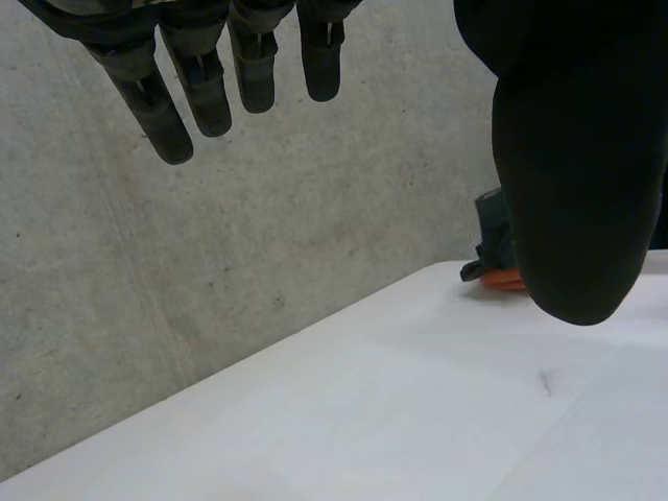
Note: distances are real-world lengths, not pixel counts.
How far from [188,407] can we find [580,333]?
21.14 inches

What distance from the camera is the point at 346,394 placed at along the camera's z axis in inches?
19.51

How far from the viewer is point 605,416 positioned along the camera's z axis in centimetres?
32.7

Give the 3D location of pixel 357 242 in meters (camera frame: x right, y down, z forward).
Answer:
(0.050, -0.025, 0.915)

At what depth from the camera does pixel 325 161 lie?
2.873 ft

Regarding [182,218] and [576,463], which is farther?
[182,218]

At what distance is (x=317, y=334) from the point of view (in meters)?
0.765

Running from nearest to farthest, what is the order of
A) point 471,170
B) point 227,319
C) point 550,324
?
1. point 550,324
2. point 227,319
3. point 471,170

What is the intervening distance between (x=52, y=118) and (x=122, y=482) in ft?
1.708

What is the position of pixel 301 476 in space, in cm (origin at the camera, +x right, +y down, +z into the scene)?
(-3.1, 20.3, 37.1)

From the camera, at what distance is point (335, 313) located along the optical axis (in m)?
0.867

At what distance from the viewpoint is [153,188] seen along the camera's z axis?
68.6cm

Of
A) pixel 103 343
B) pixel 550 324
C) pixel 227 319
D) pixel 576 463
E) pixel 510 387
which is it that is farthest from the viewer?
pixel 227 319

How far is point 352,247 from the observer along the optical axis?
90.7 centimetres

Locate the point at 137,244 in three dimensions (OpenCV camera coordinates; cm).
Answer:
(-32.4, -1.5, 66.8)

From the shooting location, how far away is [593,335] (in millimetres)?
451

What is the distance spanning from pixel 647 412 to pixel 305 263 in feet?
2.015

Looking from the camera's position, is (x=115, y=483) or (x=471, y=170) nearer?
(x=115, y=483)

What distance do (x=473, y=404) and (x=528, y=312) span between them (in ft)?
0.731

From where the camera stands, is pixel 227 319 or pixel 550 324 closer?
pixel 550 324

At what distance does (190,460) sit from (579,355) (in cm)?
43.5

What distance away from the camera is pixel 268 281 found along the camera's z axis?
794 millimetres

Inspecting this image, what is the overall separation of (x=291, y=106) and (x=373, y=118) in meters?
0.212
